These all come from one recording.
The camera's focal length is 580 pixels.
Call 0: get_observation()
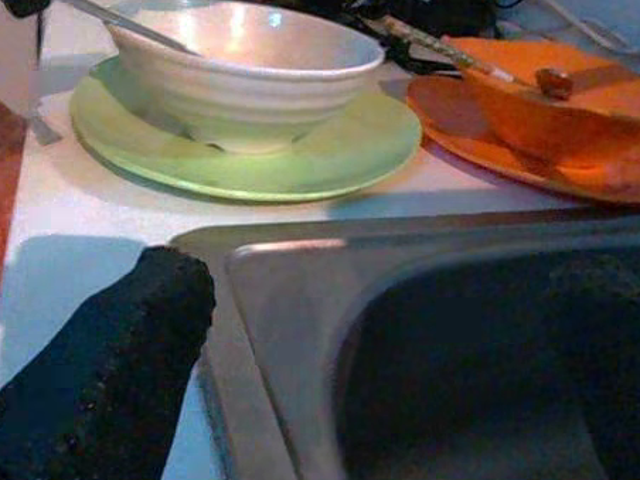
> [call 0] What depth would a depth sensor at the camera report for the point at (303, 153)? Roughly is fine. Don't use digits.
Thirty-four centimetres
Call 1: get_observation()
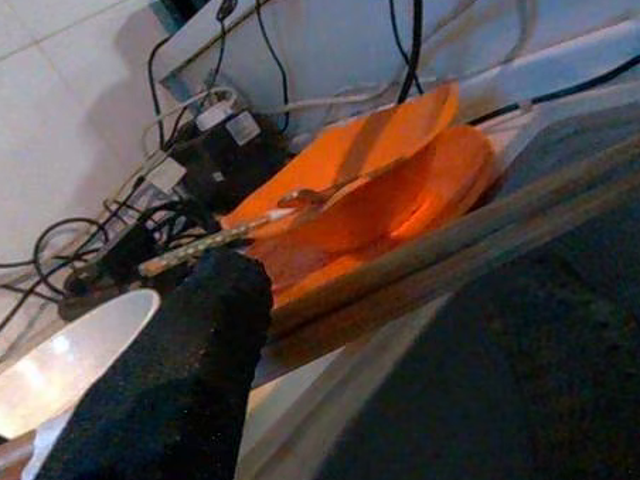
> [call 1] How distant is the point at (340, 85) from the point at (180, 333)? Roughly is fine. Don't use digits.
Fifty-seven centimetres
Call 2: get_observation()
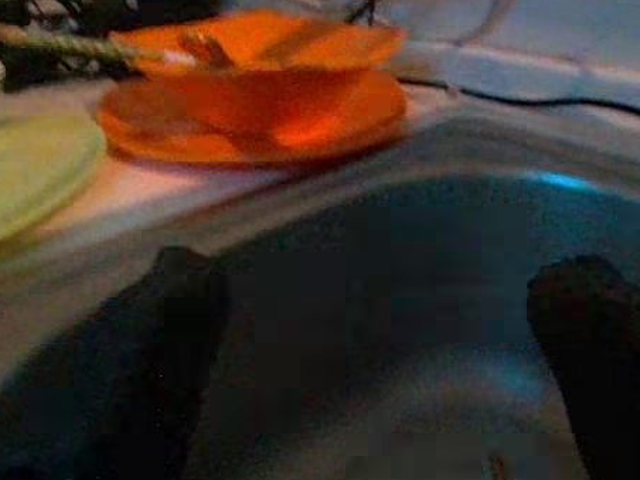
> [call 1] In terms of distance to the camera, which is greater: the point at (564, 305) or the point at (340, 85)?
The point at (340, 85)
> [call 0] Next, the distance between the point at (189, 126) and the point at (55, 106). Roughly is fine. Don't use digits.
Eleven centimetres
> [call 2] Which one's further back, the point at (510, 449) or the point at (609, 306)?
The point at (510, 449)
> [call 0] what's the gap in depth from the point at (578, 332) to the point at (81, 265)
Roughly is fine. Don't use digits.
Fifteen centimetres
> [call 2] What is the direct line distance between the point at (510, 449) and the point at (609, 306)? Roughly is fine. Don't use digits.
Thirty-one centimetres
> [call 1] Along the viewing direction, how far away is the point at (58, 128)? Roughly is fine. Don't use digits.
Eighty-two centimetres
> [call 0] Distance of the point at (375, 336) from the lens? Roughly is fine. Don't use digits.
Twenty-six centimetres
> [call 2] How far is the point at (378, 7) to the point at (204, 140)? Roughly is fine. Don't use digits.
Twenty-two centimetres
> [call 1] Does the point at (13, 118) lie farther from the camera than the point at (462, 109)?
Yes
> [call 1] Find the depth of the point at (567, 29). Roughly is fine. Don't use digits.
Forty-one centimetres
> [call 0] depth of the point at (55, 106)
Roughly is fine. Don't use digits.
Thirty-seven centimetres
